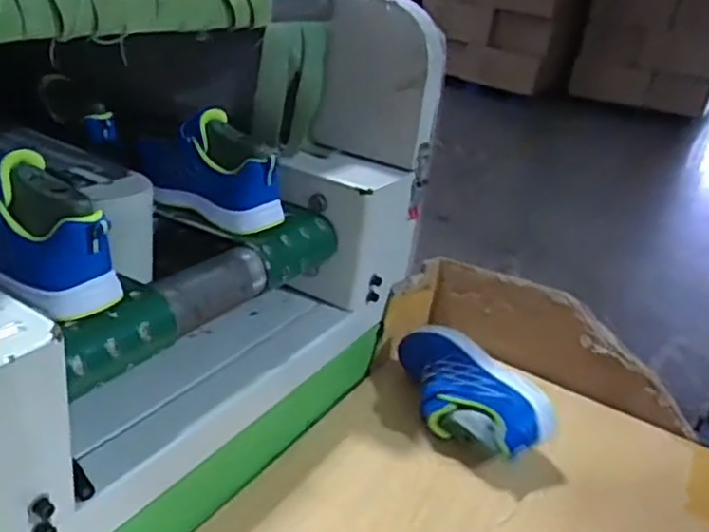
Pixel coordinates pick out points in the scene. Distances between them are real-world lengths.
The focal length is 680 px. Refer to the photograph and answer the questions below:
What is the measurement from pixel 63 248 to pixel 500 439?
1.766 ft

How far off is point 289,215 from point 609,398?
0.548 metres

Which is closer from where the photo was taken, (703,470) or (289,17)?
(289,17)

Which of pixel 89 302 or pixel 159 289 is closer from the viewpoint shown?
pixel 89 302

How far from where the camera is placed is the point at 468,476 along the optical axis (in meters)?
0.814

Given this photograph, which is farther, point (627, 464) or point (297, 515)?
point (627, 464)

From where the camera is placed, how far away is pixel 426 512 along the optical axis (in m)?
0.747

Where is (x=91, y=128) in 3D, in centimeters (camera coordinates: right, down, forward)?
(-33.2, -17.3, 84.2)

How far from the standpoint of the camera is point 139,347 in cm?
58.7

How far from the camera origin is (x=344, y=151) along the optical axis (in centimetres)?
89.4

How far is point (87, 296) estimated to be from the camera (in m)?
0.559

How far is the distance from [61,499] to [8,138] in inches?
19.52

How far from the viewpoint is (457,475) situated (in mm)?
816

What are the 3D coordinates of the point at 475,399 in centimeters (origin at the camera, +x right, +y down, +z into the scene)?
(14.7, 16.3, 84.7)

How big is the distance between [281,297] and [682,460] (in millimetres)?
549

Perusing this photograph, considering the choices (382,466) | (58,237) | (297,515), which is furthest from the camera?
(382,466)

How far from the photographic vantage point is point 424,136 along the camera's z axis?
88.6cm

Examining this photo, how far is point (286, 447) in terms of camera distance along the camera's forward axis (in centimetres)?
84.5

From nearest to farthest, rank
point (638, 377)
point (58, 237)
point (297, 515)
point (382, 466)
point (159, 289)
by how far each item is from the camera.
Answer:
point (58, 237) < point (159, 289) < point (297, 515) < point (382, 466) < point (638, 377)

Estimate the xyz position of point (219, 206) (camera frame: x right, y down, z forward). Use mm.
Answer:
(-151, -67, 758)

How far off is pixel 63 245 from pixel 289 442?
0.420 metres

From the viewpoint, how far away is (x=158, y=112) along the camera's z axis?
106.6 cm

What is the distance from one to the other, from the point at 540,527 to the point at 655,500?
0.166 meters
